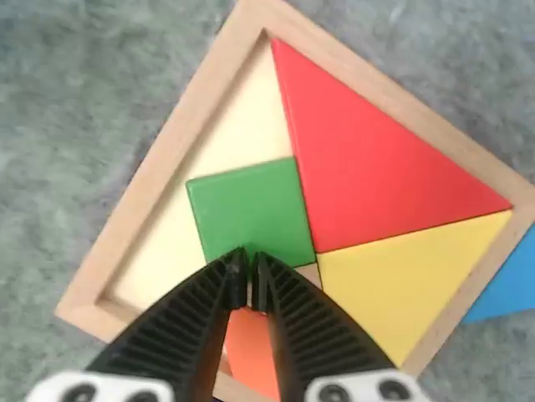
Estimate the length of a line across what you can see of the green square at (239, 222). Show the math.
Actual size ≈ 3.5 cm
Edge pixels: (197, 231), (305, 209)
Size in pixels = √((305 − 197)² + (231 − 209)²) = 110 px
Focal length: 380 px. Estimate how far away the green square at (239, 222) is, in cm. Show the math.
Depth = focal length × actual size / size in pixels = 380 × 3.5 / 110 = 12.1 cm
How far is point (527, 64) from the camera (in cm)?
13.0
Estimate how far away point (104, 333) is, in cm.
12.6
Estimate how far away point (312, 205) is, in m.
0.123
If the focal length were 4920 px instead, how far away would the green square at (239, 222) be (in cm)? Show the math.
Depth = focal length × actual size / size in pixels = 4920 × 3.5 / 110 = 156.5 cm
